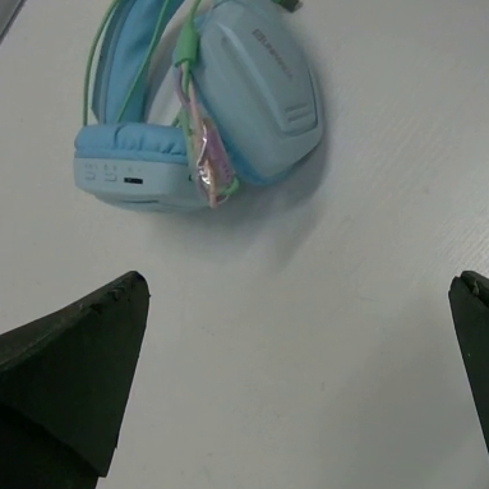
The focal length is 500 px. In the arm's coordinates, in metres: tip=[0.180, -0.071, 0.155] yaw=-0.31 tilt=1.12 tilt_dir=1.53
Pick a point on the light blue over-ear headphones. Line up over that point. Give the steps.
Light blue over-ear headphones: pixel (249, 121)
Spot straight below the gripper: (443, 294)
Error right in the image ≈ -0.088 m
Error up in the image ≈ 0.100 m
Image right, in the arm's axes = (cos(yaw), sin(yaw)) = (cos(-0.31), sin(-0.31)) = (0.952, -0.305)
Image up, in the arm's axes = (-sin(yaw), cos(yaw)) = (0.305, 0.952)
Move = error right · image right + error up · image up = -0.088 · (0.952, -0.305) + 0.100 · (0.305, 0.952) = (-0.053, 0.122) m
New position = tip + move = (0.180, -0.071) + (-0.053, 0.122) = (0.127, 0.051) m
Length of the move = √((-0.053)² + 0.122²) = 0.133 m
Lined up to begin with (within 0.02 m)? 0.133 ≥ 0.02, so no
